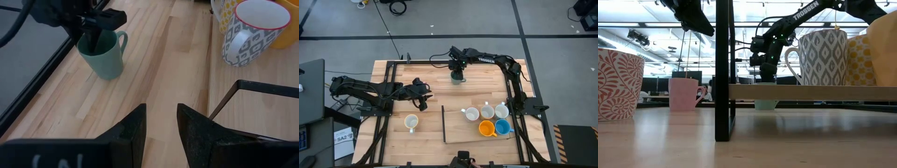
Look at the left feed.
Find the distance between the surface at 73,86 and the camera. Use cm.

Estimated at 38.0 cm.

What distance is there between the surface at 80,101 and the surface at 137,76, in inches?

It's about 5.8 in.

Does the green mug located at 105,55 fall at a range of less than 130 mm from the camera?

nope

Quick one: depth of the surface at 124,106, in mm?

Maybe 341 mm.

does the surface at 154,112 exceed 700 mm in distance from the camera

nope

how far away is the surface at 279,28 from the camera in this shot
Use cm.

22.8 cm or so.

